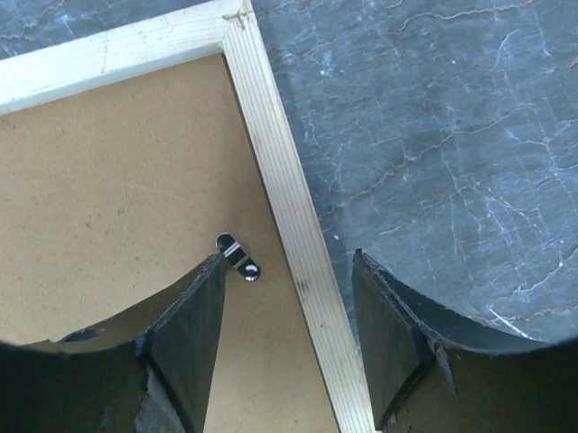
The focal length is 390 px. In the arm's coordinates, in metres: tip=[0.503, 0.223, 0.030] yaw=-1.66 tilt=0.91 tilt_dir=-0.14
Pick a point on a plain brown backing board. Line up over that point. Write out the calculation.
Plain brown backing board: at (79, 194)
Spot straight below the gripper: (286, 259)
Offset right in the image: about -0.082 m
Offset up in the image: about 0.026 m
Image right, in the arm's axes = (cos(yaw), sin(yaw)) = (cos(-1.66), sin(-1.66)) = (-0.089, -0.996)
Image up, in the arm's axes = (-sin(yaw), cos(yaw)) = (0.996, -0.089)
Move = offset right * image right + offset up * image up = -0.082 * (-0.089, -0.996) + 0.026 * (0.996, -0.089) = (0.033, 0.079) m
Goal = tip + move = (0.503, 0.223) + (0.033, 0.079) = (0.536, 0.302) m
Distance to move = sqrt(0.033^2 + 0.079^2) = 0.086 m
Lined up to begin with (within 0.02 m)? 0.086 >= 0.02, so no
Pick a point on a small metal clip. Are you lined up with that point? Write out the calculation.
Small metal clip: at (242, 262)
Spot straight below the gripper: (286, 259)
Offset right in the image: about -0.018 m
Offset up in the image: about -0.002 m
Image right, in the arm's axes = (cos(yaw), sin(yaw)) = (cos(-1.66), sin(-1.66)) = (-0.089, -0.996)
Image up, in the arm's axes = (-sin(yaw), cos(yaw)) = (0.996, -0.089)
Move = offset right * image right + offset up * image up = -0.018 * (-0.089, -0.996) + (-0.002) * (0.996, -0.089) = (0.000, 0.018) m
Goal = tip + move = (0.503, 0.223) + (0.000, 0.018) = (0.503, 0.241) m
Distance to move = sqrt(0.000^2 + 0.018^2) = 0.018 m
Lined up (within 0.02 m)? 0.018 < 0.02, so yes
